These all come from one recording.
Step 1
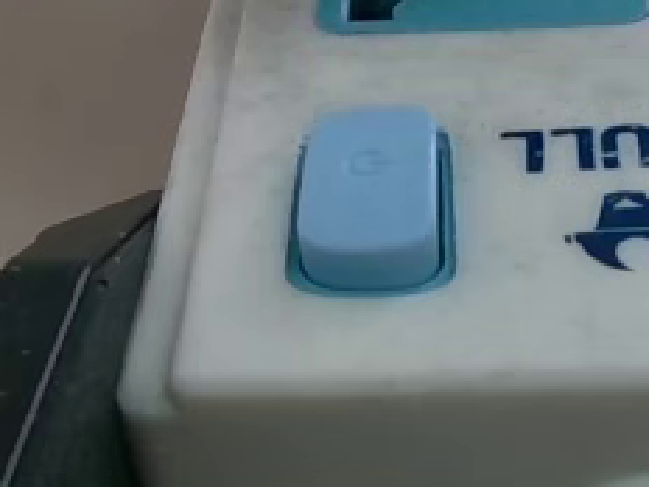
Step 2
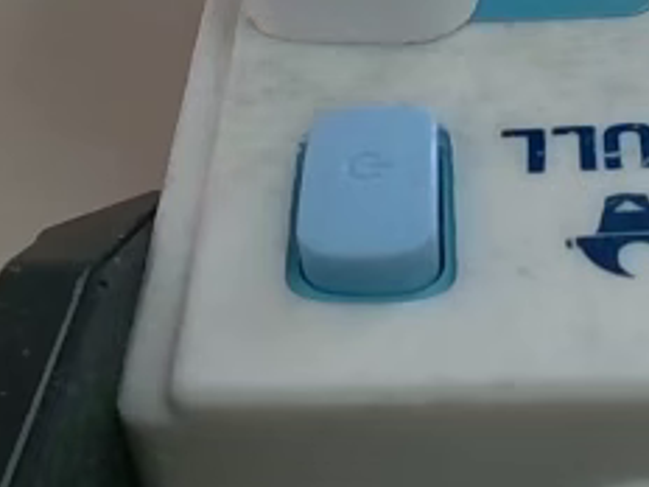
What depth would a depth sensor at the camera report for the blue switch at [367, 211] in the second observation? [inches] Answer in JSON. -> {"result_in": 3.5}
